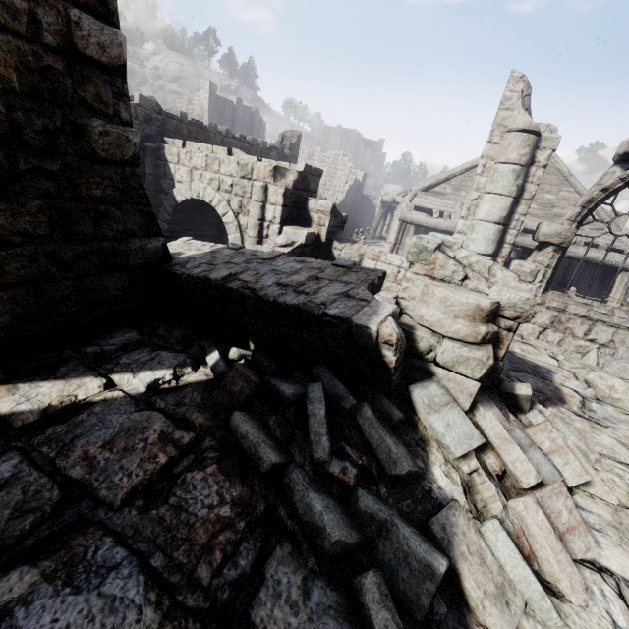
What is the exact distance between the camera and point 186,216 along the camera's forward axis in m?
11.3

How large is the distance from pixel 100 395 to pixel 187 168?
348 inches

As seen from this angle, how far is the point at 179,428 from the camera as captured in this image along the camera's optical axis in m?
3.09

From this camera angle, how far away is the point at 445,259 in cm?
347

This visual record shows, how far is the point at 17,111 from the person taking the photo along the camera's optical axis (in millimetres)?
3033

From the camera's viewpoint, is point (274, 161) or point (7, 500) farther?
point (274, 161)

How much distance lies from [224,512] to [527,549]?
95.6 inches

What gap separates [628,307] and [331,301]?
778cm

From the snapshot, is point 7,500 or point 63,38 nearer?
point 7,500

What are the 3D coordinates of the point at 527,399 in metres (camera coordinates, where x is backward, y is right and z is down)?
(-3.83, 2.59, 1.03)

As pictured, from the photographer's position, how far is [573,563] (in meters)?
2.42

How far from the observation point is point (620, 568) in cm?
262

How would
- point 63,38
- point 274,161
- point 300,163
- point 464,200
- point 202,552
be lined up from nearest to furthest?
point 202,552 → point 63,38 → point 300,163 → point 274,161 → point 464,200

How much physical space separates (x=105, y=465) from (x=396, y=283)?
7899mm

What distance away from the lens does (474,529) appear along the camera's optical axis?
2.41 metres

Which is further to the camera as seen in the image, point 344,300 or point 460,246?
point 460,246

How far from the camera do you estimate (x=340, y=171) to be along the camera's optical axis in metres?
32.0

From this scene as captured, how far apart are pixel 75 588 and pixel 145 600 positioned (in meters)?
0.42

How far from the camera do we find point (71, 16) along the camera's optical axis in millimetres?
3125

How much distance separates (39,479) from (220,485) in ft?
4.39

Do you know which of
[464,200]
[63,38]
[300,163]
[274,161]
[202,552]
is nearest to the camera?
[202,552]

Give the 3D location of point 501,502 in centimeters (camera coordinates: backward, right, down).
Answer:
(-267, 159, 160)

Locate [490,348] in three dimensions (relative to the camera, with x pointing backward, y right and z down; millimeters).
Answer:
(-3236, 1815, 349)
